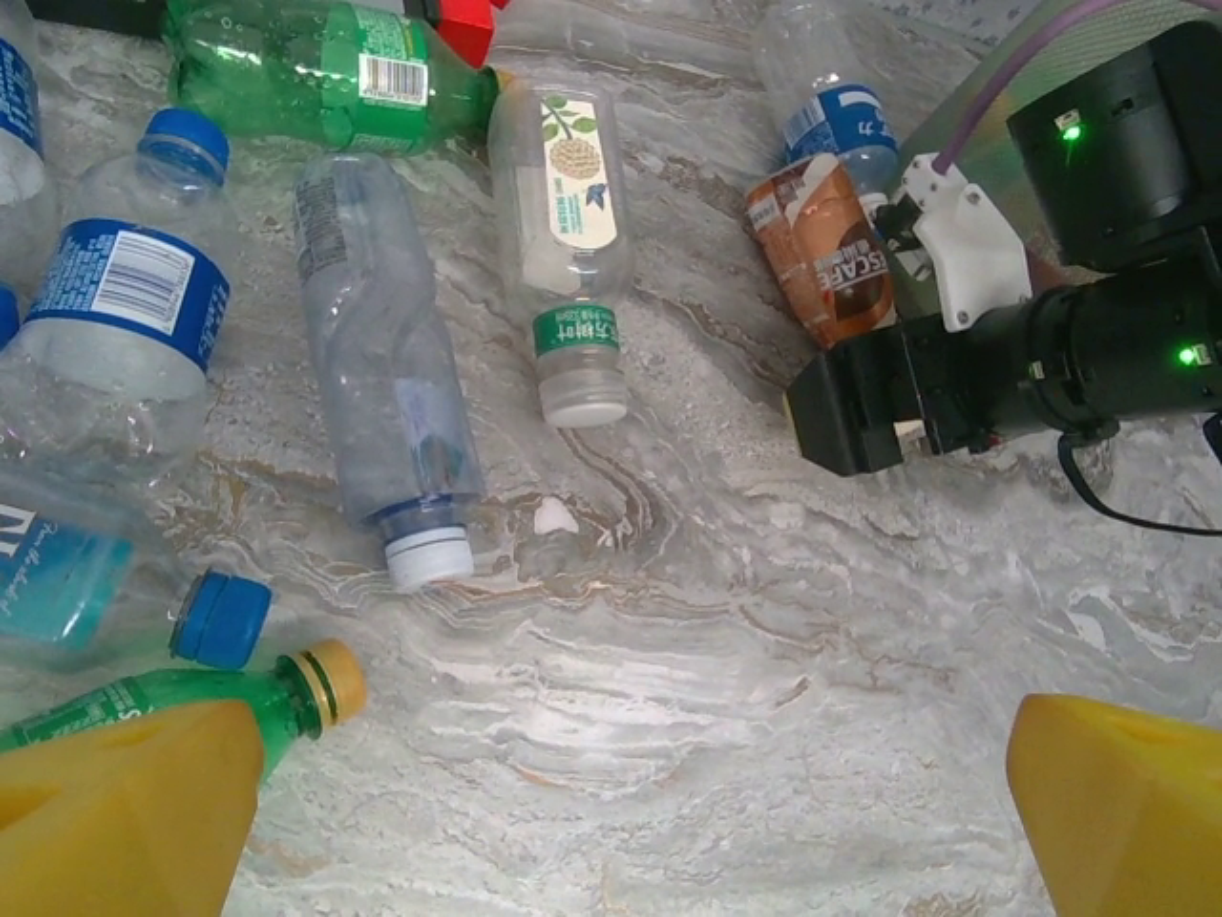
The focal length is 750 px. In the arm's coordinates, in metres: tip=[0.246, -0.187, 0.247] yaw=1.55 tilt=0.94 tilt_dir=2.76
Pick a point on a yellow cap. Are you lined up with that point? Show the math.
Yellow cap: at (338, 679)
Going straight down, the gripper lands at: (371, 766)
Gap right in the picture ≈ -0.020 m
Gap up in the picture ≈ 0.028 m
Picture right, in the arm's axes = (cos(yaw), sin(yaw)) = (cos(1.55), sin(1.55)) = (0.021, 1.000)
Picture up, in the arm's axes = (-sin(yaw), cos(yaw)) = (-1.000, 0.021)
Move = gap right × picture right + gap up × picture up = -0.020 × (0.021, 1.000) + 0.028 × (-1.000, 0.021) = (-0.028, -0.019) m
Goal = tip + move = (0.246, -0.187) + (-0.028, -0.019) = (0.218, -0.206) m
Length of the move = √((-0.028)² + (-0.019)²) = 0.034 m
Lined up (within 0.02 m)? 0.034 ≥ 0.02, so no
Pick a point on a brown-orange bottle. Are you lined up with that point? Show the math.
Brown-orange bottle: at (821, 239)
Going straight down, the gripper lands at: (371, 766)
Gap right in the picture ≈ 0.193 m
Gap up in the picture ≈ 0.266 m
Picture right, in the arm's axes = (cos(yaw), sin(yaw)) = (cos(1.55), sin(1.55)) = (0.021, 1.000)
Picture up, in the arm's axes = (-sin(yaw), cos(yaw)) = (-1.000, 0.021)
Move = gap right × picture right + gap up × picture up = 0.193 × (0.021, 1.000) + 0.266 × (-1.000, 0.021) = (-0.262, 0.199) m
Goal = tip + move = (0.246, -0.187) + (-0.262, 0.199) = (-0.016, 0.012) m
Length of the move = √((-0.262)² + 0.199²) = 0.329 m
Lined up (within 0.02 m)? 0.329 ≥ 0.02, so no
